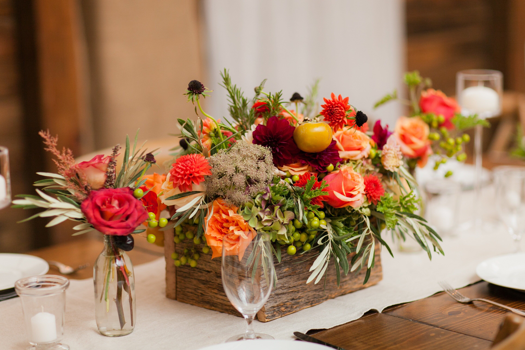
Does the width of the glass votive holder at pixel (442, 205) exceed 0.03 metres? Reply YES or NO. YES
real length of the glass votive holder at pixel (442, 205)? About 0.10 metres, I think.
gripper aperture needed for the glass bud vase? 0.05 metres wide.
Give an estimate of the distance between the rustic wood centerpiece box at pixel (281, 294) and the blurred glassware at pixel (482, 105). 0.65 metres or so.
